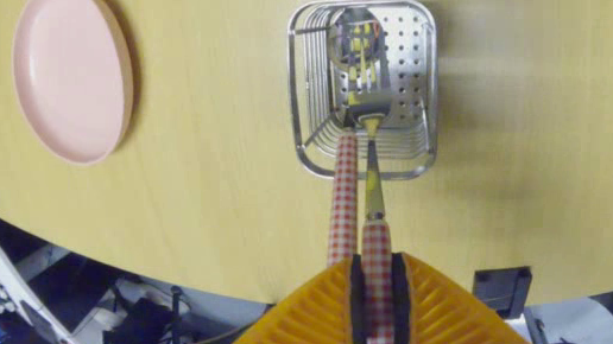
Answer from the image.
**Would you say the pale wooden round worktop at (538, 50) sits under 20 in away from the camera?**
Yes

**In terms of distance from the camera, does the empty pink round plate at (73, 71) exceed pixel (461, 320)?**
Yes

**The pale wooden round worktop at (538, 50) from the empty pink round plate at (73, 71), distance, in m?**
Roughly 0.457 m.

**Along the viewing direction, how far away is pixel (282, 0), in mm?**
The depth is 271 mm.

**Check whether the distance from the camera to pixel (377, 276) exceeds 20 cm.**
No

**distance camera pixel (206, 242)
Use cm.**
It's 41.1 cm away.

